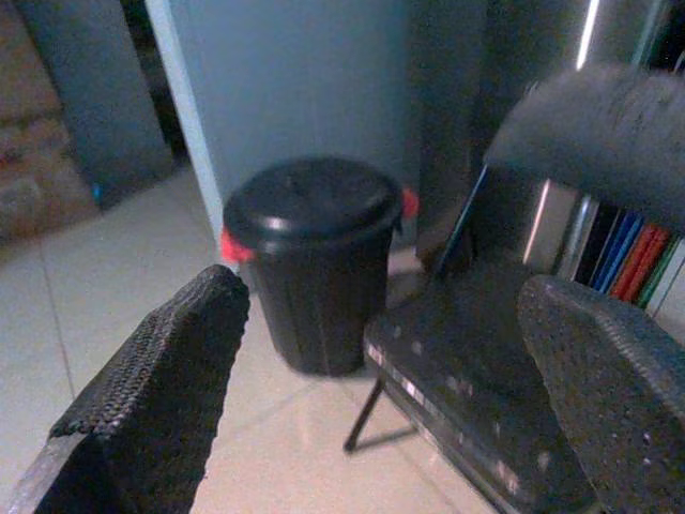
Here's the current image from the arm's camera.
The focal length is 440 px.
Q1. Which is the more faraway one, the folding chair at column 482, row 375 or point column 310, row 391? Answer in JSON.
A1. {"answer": "point column 310, row 391"}

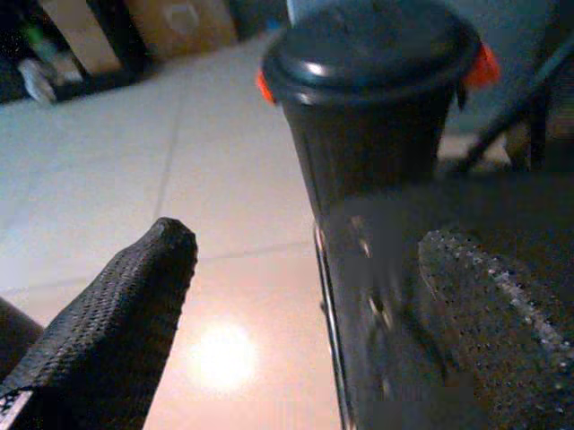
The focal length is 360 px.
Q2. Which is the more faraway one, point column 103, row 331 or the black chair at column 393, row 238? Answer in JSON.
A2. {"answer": "black chair at column 393, row 238"}

